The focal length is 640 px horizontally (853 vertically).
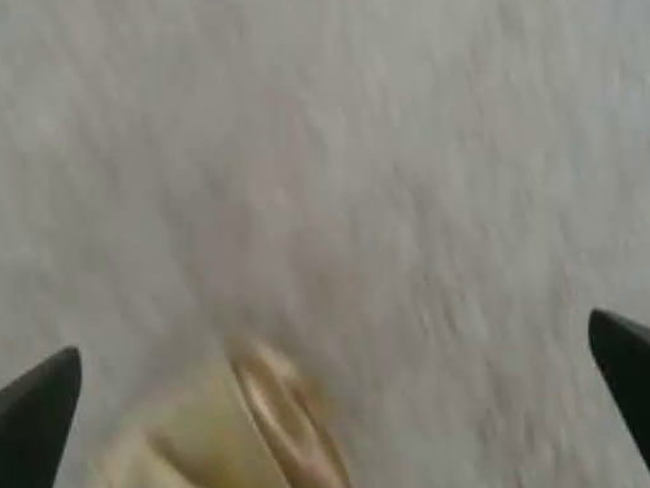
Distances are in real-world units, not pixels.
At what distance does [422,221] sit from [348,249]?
0.030m

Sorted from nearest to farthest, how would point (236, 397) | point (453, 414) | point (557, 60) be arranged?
point (236, 397), point (453, 414), point (557, 60)

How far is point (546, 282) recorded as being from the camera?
0.797ft

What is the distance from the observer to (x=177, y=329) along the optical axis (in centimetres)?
20.9

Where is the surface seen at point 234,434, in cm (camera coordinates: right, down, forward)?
(-2.5, 3.9, 17.3)

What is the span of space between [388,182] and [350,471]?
8.0 cm

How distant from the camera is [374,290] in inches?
8.96

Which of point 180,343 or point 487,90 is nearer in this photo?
point 180,343

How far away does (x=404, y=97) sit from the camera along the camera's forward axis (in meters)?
0.251

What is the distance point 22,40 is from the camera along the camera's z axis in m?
0.224

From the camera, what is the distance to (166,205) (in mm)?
220

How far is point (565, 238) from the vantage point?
249 mm

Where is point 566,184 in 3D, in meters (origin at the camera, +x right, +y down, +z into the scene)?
(0.093, -0.017, 0.255)

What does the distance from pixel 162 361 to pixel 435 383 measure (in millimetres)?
93

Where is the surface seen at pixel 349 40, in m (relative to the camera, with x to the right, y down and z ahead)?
(0.009, -0.059, 0.252)

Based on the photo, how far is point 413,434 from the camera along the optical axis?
217 mm

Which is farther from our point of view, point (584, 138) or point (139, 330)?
point (584, 138)

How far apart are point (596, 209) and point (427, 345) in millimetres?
83

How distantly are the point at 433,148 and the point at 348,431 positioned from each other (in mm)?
88

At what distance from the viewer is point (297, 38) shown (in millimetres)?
248

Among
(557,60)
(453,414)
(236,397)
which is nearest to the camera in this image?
(236,397)

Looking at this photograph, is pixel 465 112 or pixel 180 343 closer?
pixel 180 343
